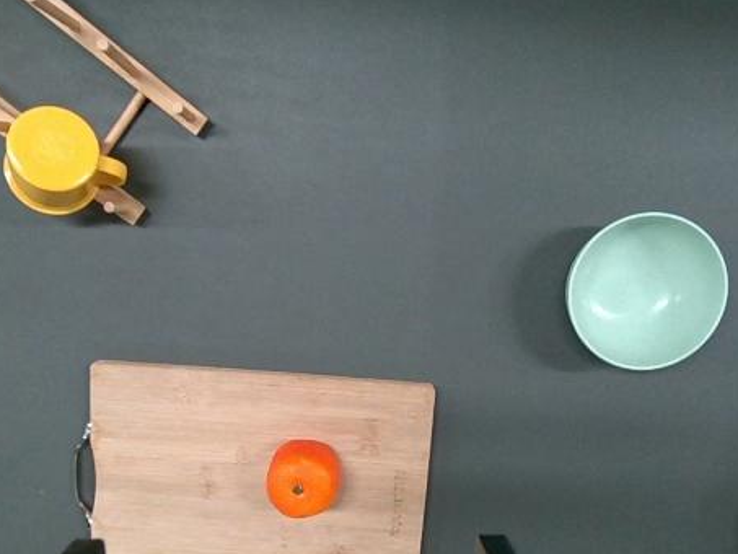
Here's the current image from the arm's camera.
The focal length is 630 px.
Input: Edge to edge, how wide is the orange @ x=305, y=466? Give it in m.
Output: Around 0.065 meters, I'd say.
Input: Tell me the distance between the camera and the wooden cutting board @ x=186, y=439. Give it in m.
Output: Its depth is about 0.616 meters.
